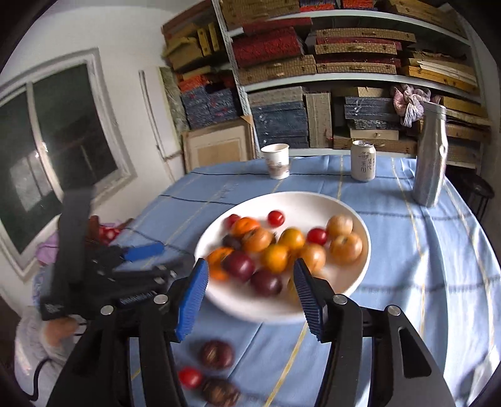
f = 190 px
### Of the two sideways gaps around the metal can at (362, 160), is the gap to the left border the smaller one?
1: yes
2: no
2

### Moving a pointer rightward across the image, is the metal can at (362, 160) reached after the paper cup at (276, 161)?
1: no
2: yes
2

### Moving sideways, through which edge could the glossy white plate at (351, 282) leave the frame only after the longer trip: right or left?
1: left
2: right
1

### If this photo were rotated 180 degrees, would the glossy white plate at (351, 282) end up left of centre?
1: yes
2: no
1

